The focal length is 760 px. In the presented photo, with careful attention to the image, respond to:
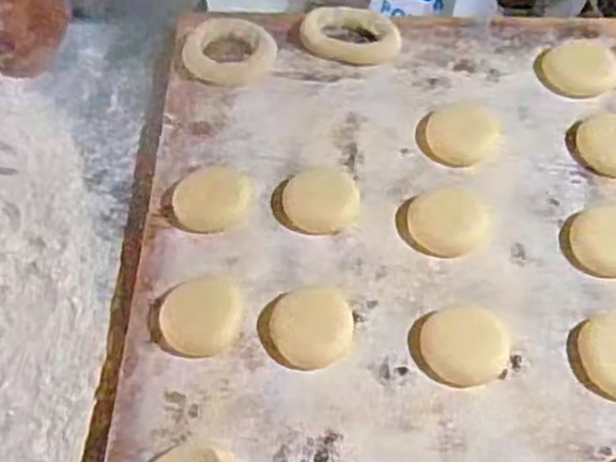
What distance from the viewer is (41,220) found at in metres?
0.613

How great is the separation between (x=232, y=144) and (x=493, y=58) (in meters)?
0.247

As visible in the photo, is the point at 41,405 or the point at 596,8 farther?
the point at 596,8

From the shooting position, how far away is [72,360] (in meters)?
0.546

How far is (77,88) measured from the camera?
692 mm

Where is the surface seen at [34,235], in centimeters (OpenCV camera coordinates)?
(-21.5, 0.4, 60.3)

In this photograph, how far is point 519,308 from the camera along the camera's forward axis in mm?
545

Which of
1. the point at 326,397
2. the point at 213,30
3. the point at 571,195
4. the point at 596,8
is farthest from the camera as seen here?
the point at 596,8

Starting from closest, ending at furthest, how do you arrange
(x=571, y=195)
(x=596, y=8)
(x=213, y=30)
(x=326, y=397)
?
(x=326, y=397)
(x=571, y=195)
(x=213, y=30)
(x=596, y=8)

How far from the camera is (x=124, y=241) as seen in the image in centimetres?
60.0

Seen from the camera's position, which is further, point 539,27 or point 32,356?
point 539,27

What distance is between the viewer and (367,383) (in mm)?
511

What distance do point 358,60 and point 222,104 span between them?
0.424 feet

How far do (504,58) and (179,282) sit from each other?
13.82 inches

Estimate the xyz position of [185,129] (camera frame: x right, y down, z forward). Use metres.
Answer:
(-0.102, -0.085, 0.637)

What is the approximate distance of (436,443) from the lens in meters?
0.491

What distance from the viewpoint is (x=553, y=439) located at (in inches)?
19.40

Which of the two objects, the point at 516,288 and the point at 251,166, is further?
the point at 251,166

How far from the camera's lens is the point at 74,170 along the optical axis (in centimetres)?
64.4

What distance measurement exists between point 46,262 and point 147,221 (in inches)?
3.26

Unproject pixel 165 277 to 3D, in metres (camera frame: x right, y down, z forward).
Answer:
(-0.105, 0.034, 0.559)

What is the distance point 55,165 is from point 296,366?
284 mm

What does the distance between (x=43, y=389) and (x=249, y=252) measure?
0.173 m
